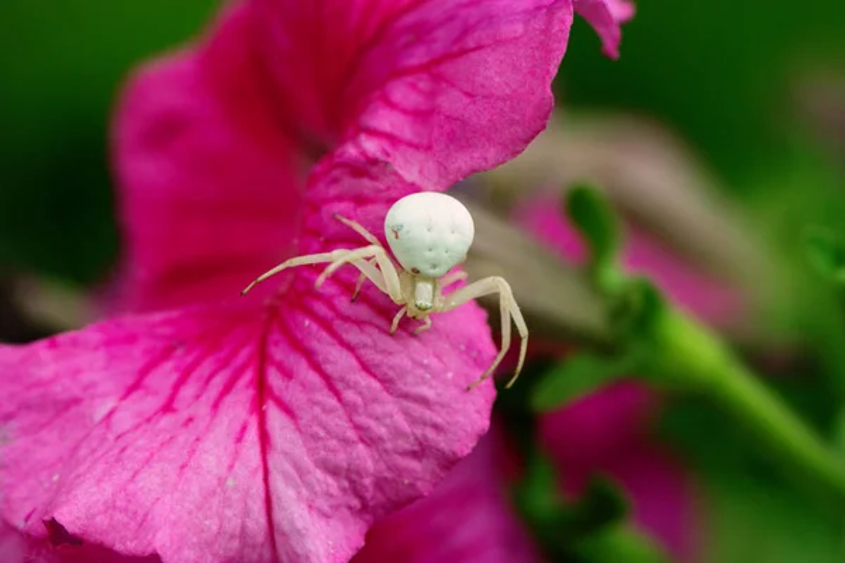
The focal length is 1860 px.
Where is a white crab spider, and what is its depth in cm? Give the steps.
Position in the image: (421, 265)
Opposite edges: (337, 217), (523, 318)
Apparent size = sqrt((523 - 337)^2 + (318 - 217)^2) = 212 px
Physical size ≈ 1.4 cm
Depth = focal length * physical size / apparent size = 1860 * 1.4 / 212 = 12.3 cm
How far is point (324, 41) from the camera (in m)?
0.14
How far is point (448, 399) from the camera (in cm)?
12.0
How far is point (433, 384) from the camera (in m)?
0.12
